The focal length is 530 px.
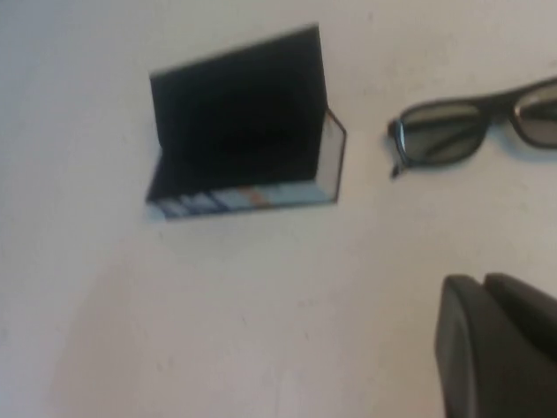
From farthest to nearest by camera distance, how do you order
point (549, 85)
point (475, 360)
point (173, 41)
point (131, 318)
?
1. point (173, 41)
2. point (131, 318)
3. point (549, 85)
4. point (475, 360)

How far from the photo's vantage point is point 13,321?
53.4 cm

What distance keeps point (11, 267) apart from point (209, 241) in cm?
27.4

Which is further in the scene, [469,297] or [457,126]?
[457,126]

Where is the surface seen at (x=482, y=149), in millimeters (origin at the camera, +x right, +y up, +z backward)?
(135, 39, -357)

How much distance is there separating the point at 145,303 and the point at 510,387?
1.341 ft

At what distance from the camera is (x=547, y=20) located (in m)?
0.379

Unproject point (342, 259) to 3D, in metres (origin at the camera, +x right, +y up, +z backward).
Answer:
(0.045, -0.035, -0.372)

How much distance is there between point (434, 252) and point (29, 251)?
0.439 meters

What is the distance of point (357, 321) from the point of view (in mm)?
345

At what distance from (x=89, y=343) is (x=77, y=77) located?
0.394 meters

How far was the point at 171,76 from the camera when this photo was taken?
1.502 feet

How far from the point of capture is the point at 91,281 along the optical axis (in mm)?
498

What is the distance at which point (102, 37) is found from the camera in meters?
0.725

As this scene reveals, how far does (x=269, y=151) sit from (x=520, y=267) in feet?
0.634

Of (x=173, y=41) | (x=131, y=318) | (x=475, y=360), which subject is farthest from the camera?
(x=173, y=41)

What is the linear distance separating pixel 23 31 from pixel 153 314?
2.140 feet

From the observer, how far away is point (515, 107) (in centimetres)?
34.3

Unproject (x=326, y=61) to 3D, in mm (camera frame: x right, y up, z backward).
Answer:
(42, 130, -477)

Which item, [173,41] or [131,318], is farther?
[173,41]

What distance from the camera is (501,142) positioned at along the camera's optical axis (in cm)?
35.3

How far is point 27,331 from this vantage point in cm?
51.4
